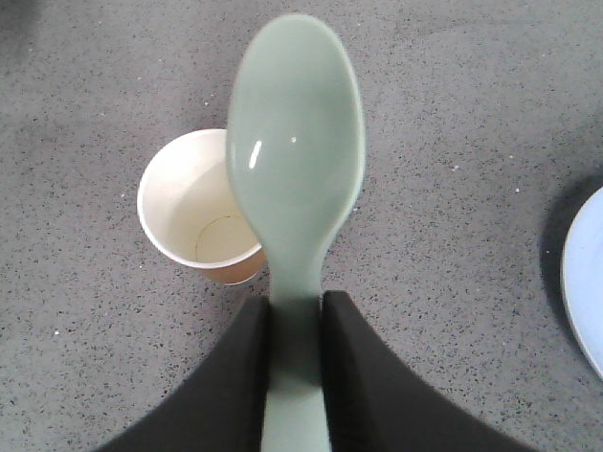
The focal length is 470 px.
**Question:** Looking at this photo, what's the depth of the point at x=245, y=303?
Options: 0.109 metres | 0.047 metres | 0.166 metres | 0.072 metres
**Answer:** 0.109 metres

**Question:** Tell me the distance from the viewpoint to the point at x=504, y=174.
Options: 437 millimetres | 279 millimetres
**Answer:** 437 millimetres

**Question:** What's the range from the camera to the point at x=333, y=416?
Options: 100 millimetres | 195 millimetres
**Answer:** 100 millimetres

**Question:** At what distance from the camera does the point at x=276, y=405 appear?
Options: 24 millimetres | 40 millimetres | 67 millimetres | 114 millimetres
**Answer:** 114 millimetres

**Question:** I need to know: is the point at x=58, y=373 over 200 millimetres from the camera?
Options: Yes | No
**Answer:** Yes

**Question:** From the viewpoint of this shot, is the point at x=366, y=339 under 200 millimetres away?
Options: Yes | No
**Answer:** Yes

